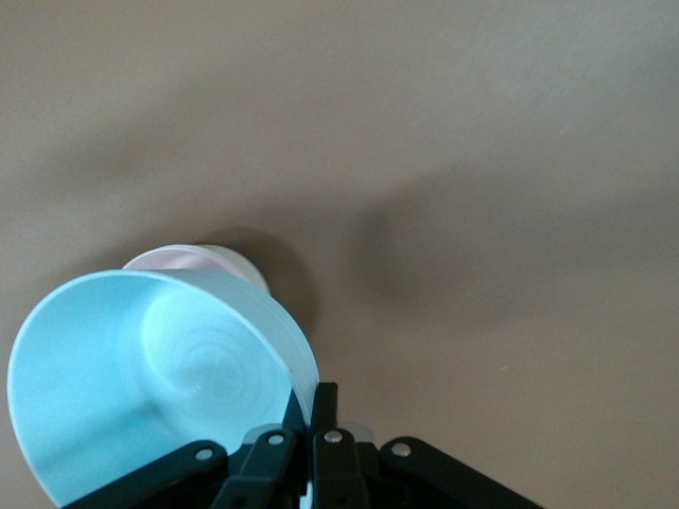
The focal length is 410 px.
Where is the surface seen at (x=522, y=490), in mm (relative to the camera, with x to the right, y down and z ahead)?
(148, 193, 334)

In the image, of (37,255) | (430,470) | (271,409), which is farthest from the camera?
(37,255)

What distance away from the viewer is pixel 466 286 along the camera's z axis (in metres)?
0.305

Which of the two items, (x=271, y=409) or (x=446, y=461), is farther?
(x=271, y=409)

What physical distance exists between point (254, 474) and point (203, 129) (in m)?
0.266

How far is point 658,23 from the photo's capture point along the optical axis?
243 mm

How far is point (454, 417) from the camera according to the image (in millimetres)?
332

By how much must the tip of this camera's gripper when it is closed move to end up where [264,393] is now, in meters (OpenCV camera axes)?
(-0.025, 0.004, 0.024)

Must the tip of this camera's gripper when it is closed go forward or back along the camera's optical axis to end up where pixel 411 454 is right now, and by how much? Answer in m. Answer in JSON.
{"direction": "back", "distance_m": 0.057}

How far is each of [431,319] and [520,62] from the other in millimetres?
188

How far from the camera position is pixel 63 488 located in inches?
6.15

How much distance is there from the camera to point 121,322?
0.577 feet

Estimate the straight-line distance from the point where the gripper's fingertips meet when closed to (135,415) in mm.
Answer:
86

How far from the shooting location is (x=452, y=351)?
12.57 inches

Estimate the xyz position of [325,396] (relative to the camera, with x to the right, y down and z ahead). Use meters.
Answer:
(-0.006, 0.050, 0.147)

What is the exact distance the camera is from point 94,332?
16.7 centimetres

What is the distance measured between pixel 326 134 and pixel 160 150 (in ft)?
0.424

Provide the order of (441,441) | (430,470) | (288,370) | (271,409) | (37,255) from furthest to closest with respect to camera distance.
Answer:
1. (37,255)
2. (441,441)
3. (271,409)
4. (288,370)
5. (430,470)

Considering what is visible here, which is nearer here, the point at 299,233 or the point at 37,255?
the point at 299,233

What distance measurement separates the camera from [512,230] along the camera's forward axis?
288mm

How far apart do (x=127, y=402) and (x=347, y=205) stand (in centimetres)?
18.8

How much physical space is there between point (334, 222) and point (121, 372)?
176 mm

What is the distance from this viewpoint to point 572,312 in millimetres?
295

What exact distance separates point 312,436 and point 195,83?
0.881ft

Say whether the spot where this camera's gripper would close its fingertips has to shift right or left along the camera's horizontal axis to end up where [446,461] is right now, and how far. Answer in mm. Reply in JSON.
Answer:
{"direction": "right", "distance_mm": 37}

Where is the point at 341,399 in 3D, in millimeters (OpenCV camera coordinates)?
(-1, 121, 345)

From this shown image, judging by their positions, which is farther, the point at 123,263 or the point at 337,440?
the point at 123,263
